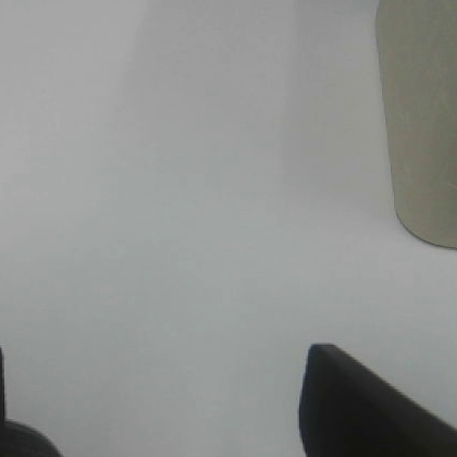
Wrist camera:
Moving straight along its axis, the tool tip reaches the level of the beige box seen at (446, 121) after 0.244 meters.
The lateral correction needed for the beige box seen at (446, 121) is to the right.
